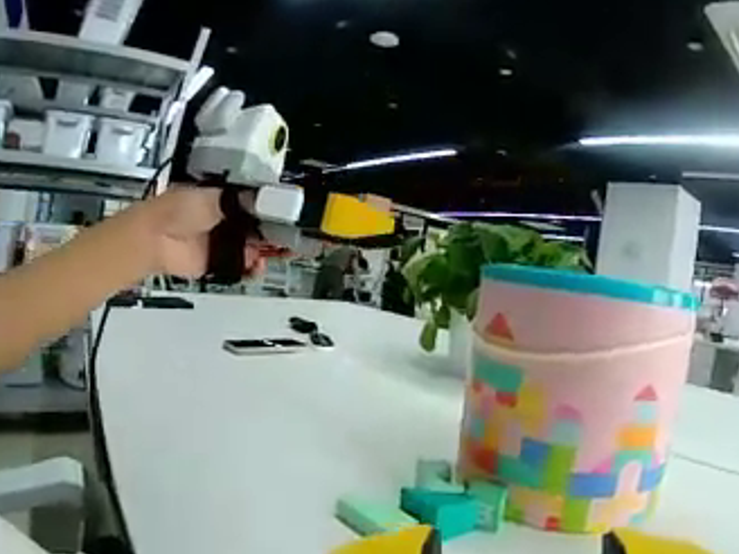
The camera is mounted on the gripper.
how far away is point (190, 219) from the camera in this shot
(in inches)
13.7 inches.
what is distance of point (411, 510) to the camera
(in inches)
12.4 inches.
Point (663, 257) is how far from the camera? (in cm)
441.8 centimeters.
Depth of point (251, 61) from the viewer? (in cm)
410.9 centimeters.
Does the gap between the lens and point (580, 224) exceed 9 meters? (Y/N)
N.
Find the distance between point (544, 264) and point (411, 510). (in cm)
57.6 centimeters.
